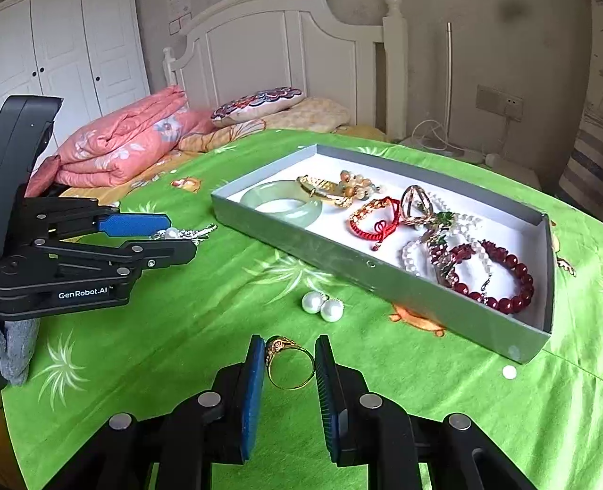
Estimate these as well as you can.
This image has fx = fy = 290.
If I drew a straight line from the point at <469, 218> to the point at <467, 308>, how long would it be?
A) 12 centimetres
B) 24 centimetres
A
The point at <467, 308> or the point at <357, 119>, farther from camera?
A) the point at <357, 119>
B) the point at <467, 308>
A
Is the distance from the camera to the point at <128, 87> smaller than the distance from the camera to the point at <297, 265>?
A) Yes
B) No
B
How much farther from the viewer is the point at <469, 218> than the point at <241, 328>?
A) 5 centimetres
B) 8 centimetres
A
